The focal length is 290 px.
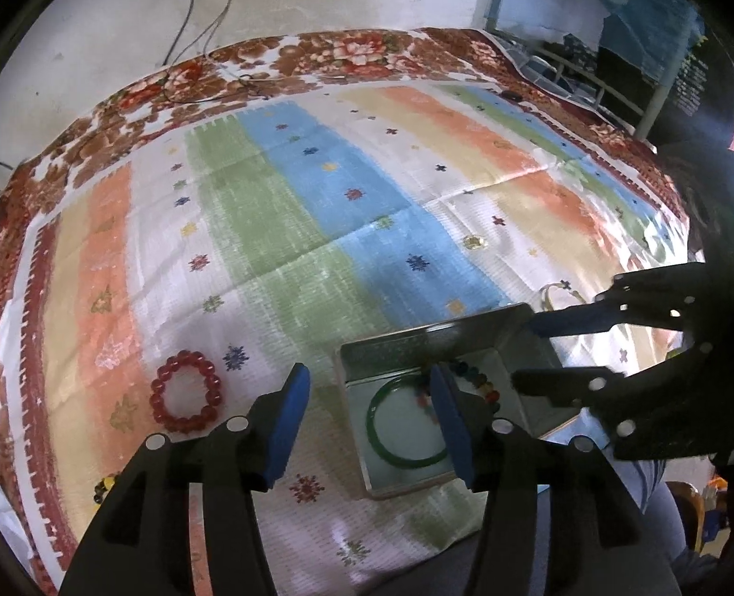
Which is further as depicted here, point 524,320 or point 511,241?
point 511,241

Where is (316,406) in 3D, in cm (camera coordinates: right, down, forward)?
(-3.8, 8.2, 20.6)

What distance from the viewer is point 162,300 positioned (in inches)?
9.36

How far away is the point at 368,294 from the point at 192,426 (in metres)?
0.191

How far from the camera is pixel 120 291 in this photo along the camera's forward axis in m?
0.236

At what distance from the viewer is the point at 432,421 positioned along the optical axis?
0.204m

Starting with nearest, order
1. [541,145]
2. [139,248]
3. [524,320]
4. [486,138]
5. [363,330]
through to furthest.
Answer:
[524,320], [363,330], [139,248], [486,138], [541,145]

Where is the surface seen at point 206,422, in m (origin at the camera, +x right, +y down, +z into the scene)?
(-0.126, 0.098, 0.187)

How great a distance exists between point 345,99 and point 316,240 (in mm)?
408

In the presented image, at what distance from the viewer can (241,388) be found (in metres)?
0.207

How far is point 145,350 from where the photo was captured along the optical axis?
8.26 inches

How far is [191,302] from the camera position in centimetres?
24.0

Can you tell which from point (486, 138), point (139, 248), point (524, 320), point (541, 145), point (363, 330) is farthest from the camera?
point (541, 145)

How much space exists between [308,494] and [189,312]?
188mm

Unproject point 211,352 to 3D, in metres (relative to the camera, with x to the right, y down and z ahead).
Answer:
(-0.132, 0.046, 0.218)

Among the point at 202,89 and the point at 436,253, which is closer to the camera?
the point at 436,253

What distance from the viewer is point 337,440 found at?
19.3 cm

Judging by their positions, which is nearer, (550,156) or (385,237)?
(385,237)

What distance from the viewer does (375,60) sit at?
662mm

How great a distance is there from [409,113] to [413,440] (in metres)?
0.546

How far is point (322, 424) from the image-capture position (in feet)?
0.654

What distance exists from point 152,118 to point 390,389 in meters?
0.768

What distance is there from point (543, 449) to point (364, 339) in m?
0.119
